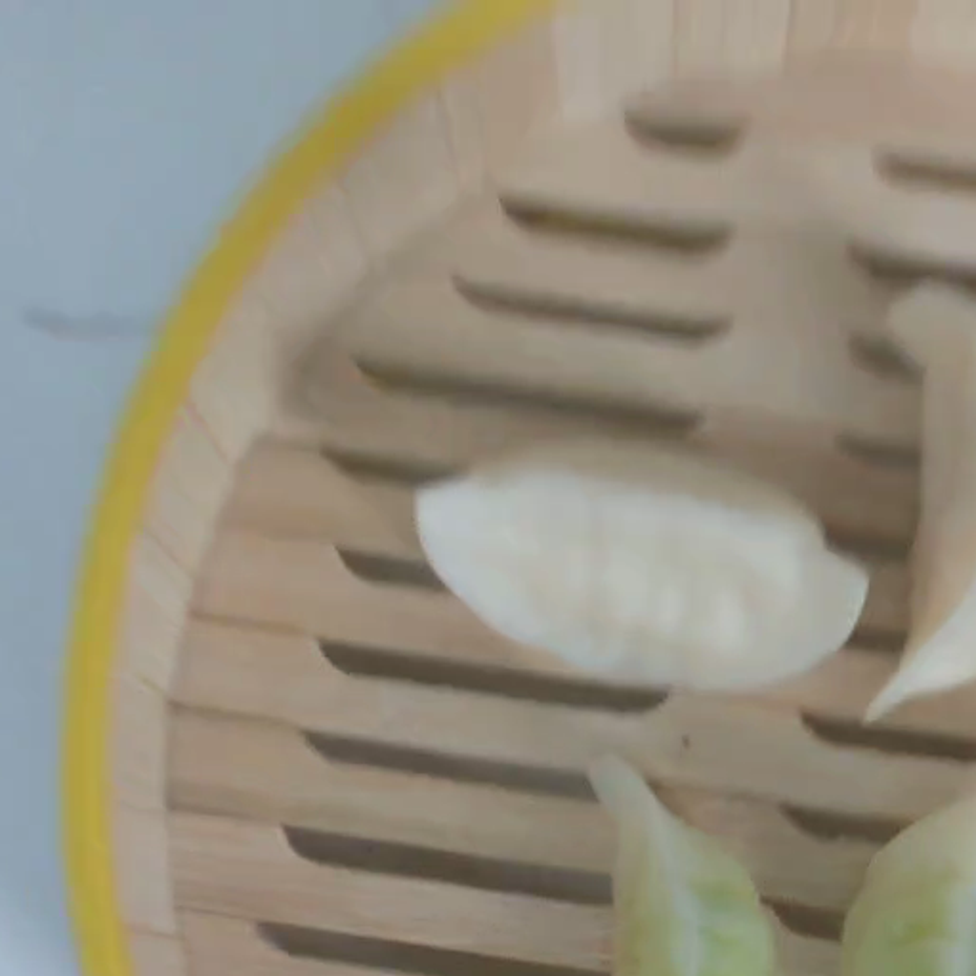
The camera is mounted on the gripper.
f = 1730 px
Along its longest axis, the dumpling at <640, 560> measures 6.2 centimeters.
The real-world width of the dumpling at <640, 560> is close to 3.4 centimeters.
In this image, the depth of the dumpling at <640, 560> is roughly 23.6 centimeters.
